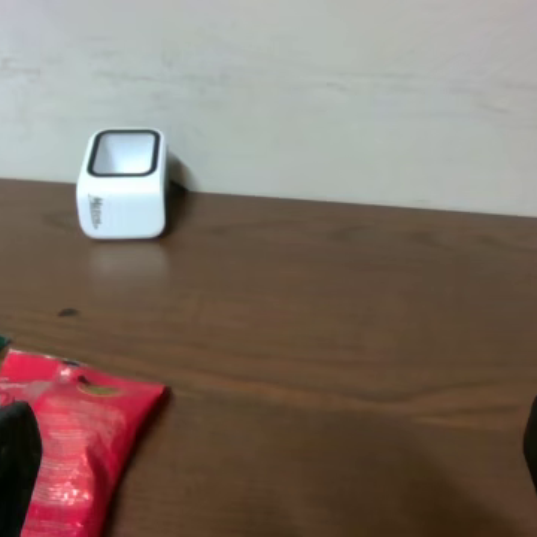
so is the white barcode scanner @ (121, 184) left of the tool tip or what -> yes
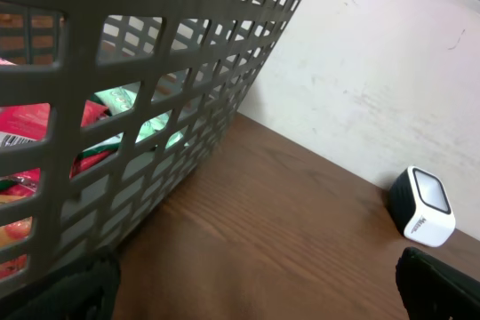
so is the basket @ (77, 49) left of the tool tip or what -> yes
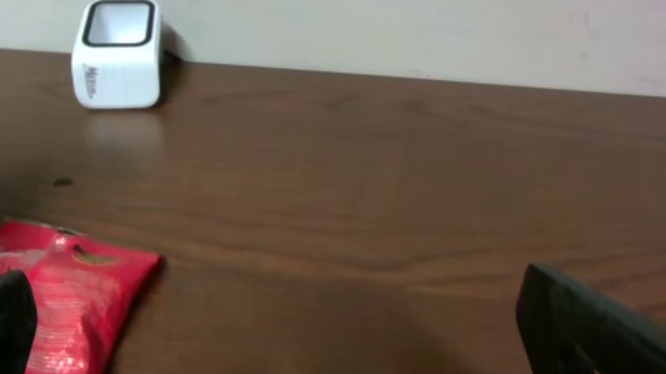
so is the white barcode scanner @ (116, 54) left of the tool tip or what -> yes
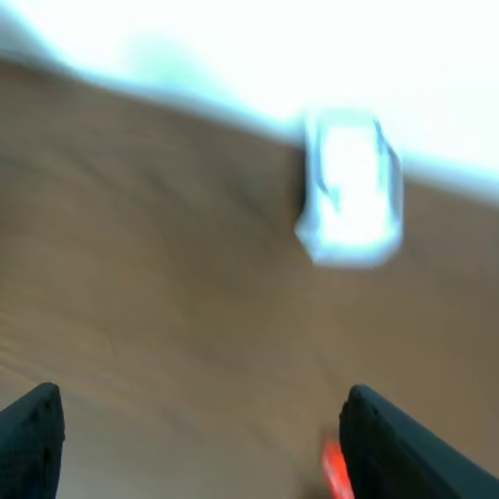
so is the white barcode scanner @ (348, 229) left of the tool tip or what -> no
